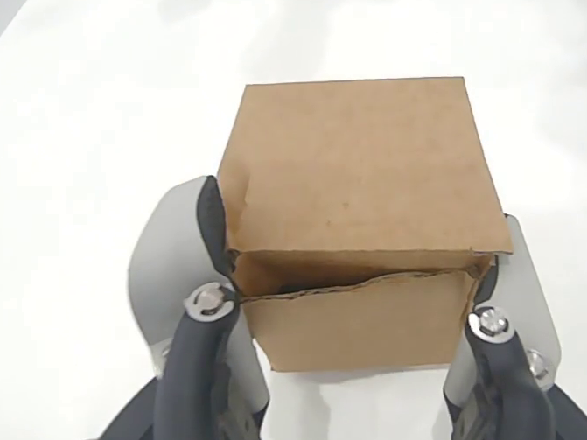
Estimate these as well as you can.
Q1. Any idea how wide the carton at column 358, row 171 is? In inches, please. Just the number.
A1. 2.9

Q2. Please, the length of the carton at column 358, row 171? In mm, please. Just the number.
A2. 106

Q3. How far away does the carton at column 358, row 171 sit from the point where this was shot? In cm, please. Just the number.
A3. 12.4

